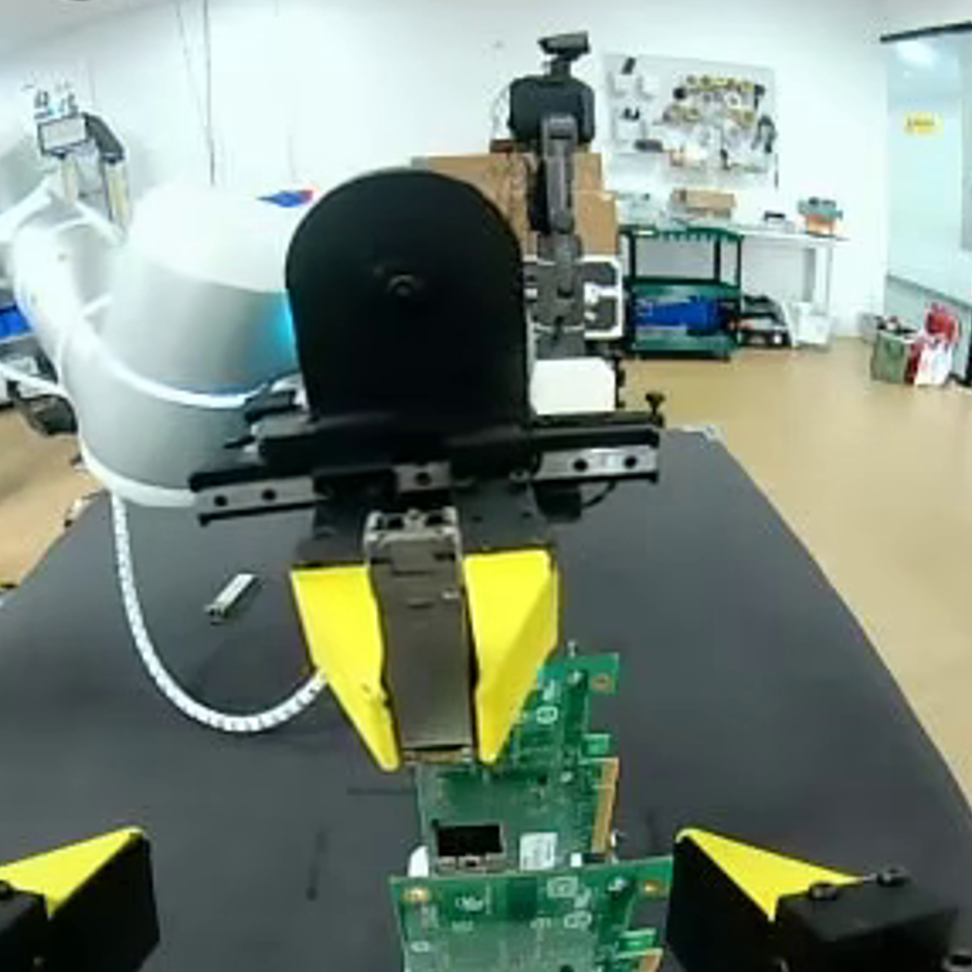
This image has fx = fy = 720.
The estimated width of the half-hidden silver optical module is 1.6 cm.
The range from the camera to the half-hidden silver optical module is 12.3 cm.
